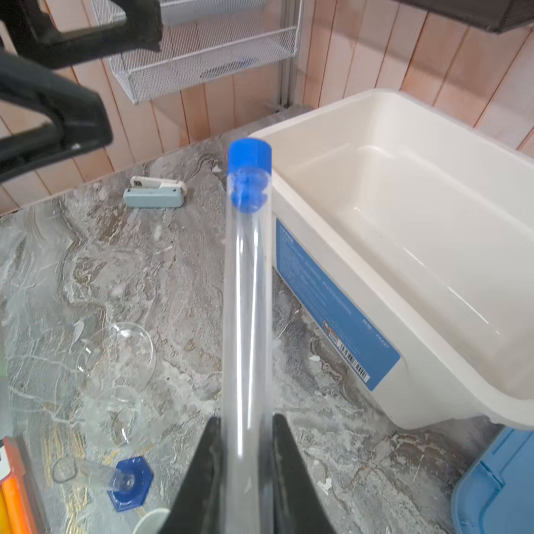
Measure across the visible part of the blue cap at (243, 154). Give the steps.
Physical size ≈ 1.4 cm
Edges: (227, 154), (271, 156)
Size in pixels = √((271 − 227)² + (156 − 154)²) = 44 px
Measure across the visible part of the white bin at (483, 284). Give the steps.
Physical size ≈ 27.9 cm
Edges: (385, 412), (519, 152)
Size in pixels = √((519 − 385)² + (412 − 152)²) = 292 px
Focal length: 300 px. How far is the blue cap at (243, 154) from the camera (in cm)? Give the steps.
Depth = focal length × physical size / size in pixels = 300 × 1.4 / 44 = 9.5 cm
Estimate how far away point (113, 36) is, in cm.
13.2
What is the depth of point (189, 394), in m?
0.34
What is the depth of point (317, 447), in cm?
30.9
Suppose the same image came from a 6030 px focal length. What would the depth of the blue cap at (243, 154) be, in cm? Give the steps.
Depth = focal length × physical size / size in pixels = 6030 × 1.4 / 44 = 191.9 cm
